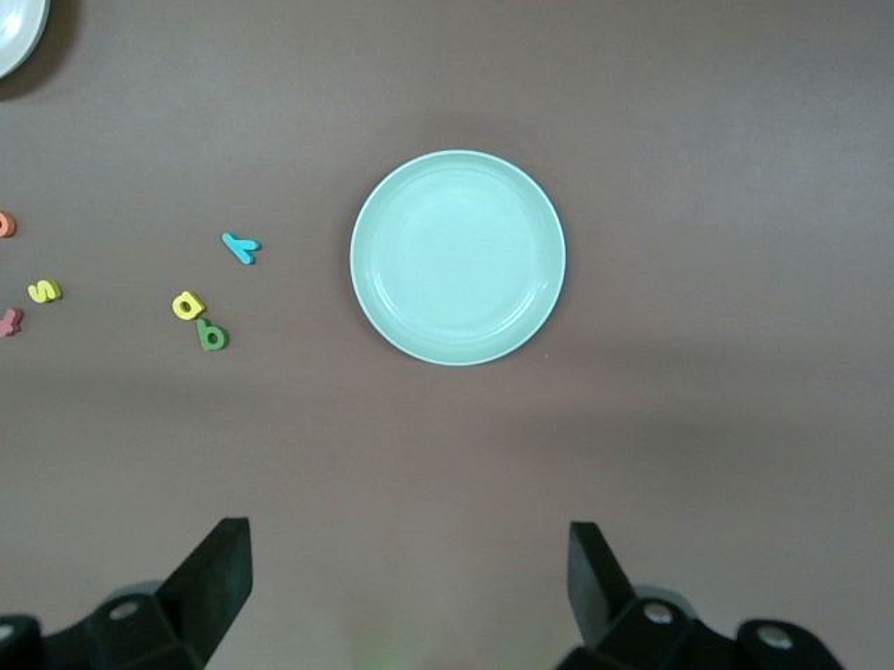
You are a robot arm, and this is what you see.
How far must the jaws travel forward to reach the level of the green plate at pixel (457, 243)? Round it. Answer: 14 in in the pointing direction.
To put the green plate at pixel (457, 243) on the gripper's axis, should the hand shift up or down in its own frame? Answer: Go up.
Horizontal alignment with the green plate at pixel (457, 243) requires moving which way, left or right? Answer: Right, as far as I can tell.
